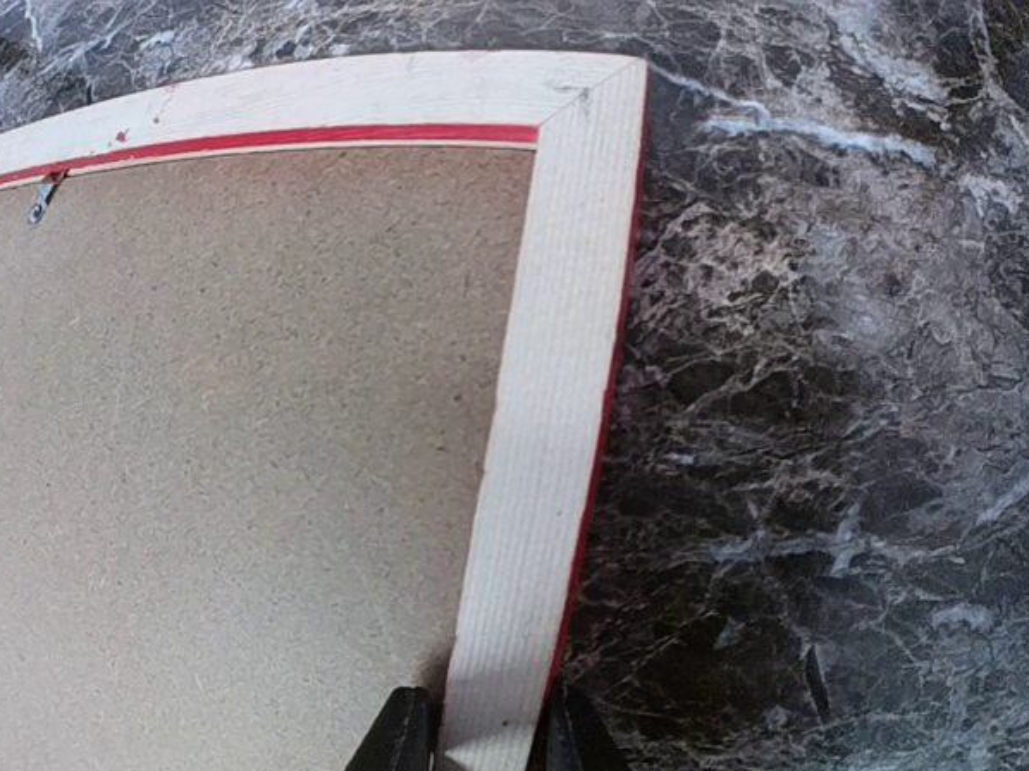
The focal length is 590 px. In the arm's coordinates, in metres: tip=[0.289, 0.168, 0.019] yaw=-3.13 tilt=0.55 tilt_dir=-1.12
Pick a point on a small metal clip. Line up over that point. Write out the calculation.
Small metal clip: at (47, 186)
Where the gripper would land: (487, 711)
Error right in the picture ≈ -0.130 m
Error up in the picture ≈ 0.119 m
Picture right, in the arm's axes = (cos(yaw), sin(yaw)) = (cos(-3.13), sin(-3.13)) = (-1.000, -0.012)
Picture up, in the arm's axes = (-sin(yaw), cos(yaw)) = (0.012, -1.000)
Move = error right × picture right + error up × picture up = -0.130 × (-1.000, -0.012) + 0.119 × (0.012, -1.000) = (0.131, -0.117) m
New position = tip + move = (0.289, 0.168) + (0.131, -0.117) = (0.420, 0.051) m
Distance to move = √(0.131² + (-0.117)²) = 0.176 m
Lined up to begin with (within 0.02 m)? 0.176 ≥ 0.02, so no
